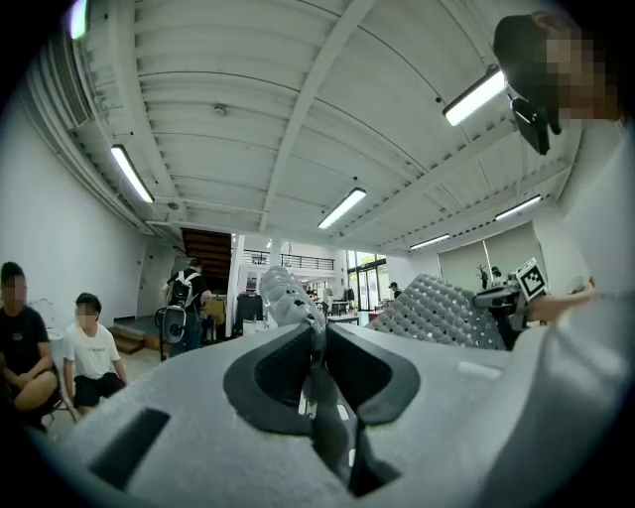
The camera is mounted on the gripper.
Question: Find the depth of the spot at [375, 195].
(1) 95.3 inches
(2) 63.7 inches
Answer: (1) 95.3 inches

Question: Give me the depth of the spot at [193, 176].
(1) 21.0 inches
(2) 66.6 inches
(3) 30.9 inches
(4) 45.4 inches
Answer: (2) 66.6 inches

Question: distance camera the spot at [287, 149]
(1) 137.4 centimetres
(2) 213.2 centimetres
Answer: (1) 137.4 centimetres

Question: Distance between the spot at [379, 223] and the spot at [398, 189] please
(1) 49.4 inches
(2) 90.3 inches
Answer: (1) 49.4 inches

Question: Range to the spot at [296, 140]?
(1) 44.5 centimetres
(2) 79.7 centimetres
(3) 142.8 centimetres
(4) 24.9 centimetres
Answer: (3) 142.8 centimetres

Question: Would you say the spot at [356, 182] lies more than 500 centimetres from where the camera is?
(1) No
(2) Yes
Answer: (1) No

